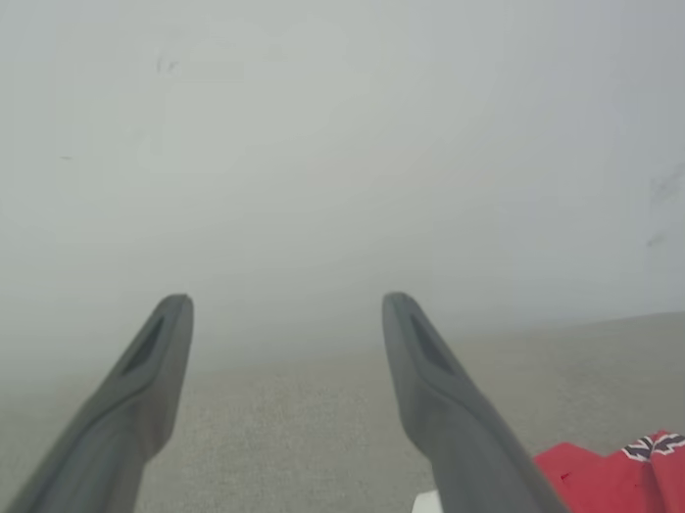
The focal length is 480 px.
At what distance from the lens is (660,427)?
389 millimetres

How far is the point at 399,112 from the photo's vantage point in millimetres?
564

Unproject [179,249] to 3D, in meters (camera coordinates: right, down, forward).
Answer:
(-0.185, -0.009, 0.537)

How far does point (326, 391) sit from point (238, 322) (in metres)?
0.23

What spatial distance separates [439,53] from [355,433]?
1.394 ft

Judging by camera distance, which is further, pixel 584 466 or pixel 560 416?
pixel 560 416

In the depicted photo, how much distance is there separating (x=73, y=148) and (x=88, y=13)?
127 millimetres

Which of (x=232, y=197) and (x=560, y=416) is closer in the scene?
(x=560, y=416)

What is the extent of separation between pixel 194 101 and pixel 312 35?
0.14 metres

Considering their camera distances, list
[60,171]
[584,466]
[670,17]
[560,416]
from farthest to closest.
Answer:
[670,17] > [60,171] > [560,416] > [584,466]

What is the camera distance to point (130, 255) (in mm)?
520

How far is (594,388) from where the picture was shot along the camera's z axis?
1.423ft

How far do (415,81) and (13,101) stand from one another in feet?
1.37

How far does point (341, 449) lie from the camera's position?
0.34 m

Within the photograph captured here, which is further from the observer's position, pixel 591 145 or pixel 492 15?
pixel 591 145

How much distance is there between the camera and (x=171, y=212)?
1.701 feet

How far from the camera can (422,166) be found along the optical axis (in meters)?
0.60

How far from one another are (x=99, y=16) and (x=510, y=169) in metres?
0.50

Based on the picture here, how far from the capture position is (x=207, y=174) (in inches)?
20.32

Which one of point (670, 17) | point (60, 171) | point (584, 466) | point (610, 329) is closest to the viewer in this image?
point (584, 466)

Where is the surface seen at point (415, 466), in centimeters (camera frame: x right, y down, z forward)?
(5.0, 14.4, 32.7)

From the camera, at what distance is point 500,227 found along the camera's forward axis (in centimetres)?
67.4

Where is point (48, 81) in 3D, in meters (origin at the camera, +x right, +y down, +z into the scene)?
(-0.278, -0.167, 0.436)
